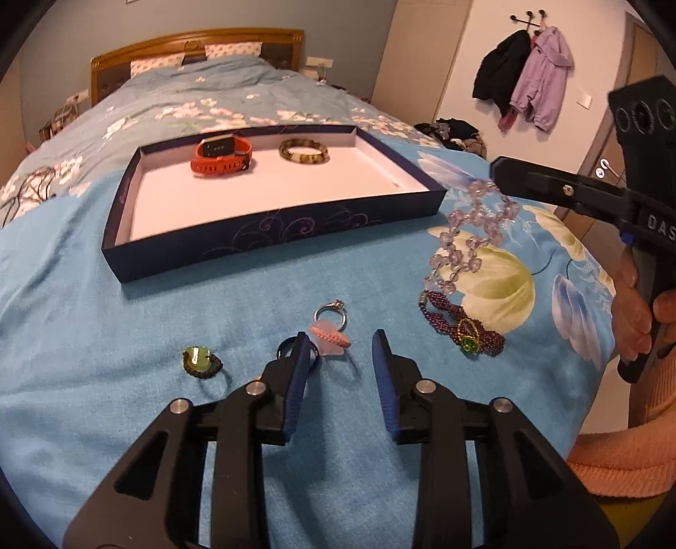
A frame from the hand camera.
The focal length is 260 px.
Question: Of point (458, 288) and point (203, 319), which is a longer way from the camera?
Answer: Point (458, 288)

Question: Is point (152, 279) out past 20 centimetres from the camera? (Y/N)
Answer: N

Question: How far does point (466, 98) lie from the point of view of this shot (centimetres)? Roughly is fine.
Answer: About 142 centimetres

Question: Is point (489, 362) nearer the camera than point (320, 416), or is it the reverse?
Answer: Point (320, 416)

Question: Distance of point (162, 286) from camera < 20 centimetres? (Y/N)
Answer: Y

